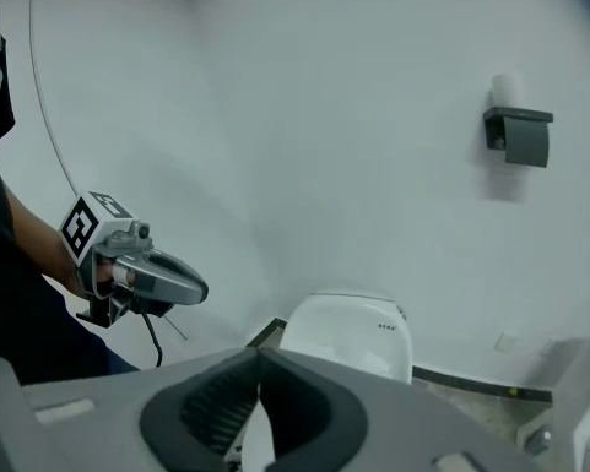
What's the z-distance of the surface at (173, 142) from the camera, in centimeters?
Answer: Close to 68.5 cm.
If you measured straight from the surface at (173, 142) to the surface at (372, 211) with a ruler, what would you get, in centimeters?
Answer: It comes to 87.7 cm.
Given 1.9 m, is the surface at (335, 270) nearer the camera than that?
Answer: yep
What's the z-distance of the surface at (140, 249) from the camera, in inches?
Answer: Looks like 7.2 in.
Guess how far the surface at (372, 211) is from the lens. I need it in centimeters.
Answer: It's roughly 68.2 cm from the lens.
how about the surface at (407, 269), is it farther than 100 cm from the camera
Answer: nope
